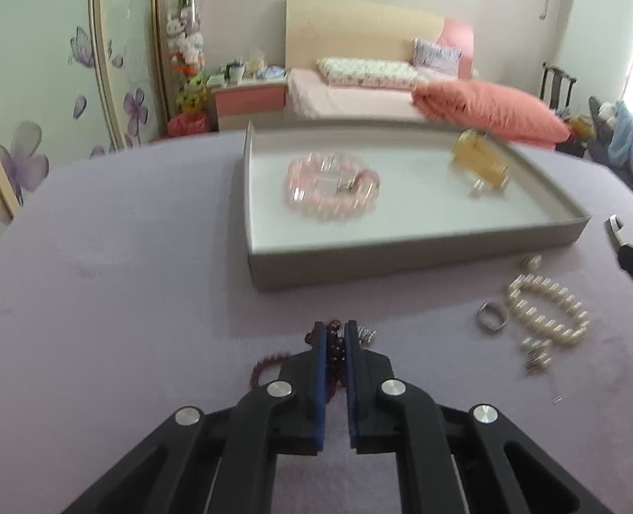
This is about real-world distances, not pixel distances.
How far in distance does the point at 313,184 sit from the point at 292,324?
13.2 cm

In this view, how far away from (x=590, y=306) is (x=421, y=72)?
2.047 meters

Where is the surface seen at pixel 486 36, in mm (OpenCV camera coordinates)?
(1403, -1893, 1705)

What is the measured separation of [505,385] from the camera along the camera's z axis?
5.47 inches

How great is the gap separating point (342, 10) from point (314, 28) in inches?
9.34

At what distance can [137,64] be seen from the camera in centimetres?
120.6

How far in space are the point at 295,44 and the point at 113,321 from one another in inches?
81.82

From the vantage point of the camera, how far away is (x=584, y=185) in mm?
345

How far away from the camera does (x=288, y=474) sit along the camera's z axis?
0.111 meters

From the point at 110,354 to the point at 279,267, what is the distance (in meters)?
0.123

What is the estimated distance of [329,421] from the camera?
0.130 m

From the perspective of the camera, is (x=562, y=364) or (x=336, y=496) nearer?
(x=336, y=496)

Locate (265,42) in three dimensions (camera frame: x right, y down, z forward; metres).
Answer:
(-0.373, -1.467, 1.637)

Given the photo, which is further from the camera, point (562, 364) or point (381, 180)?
point (381, 180)

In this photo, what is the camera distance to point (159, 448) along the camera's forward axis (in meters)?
0.051

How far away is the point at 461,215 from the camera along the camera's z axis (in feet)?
0.813

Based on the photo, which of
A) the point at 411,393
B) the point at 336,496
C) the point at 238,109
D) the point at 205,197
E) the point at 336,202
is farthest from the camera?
the point at 238,109

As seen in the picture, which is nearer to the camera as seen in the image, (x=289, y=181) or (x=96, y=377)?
(x=96, y=377)

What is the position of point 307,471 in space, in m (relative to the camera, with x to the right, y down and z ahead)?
(-0.006, 0.100, 0.113)

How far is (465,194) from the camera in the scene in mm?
273

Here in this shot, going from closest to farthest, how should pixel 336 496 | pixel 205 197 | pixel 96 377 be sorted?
pixel 336 496 → pixel 96 377 → pixel 205 197

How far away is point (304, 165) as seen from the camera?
10.65 inches

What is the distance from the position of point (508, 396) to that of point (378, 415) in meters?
0.124
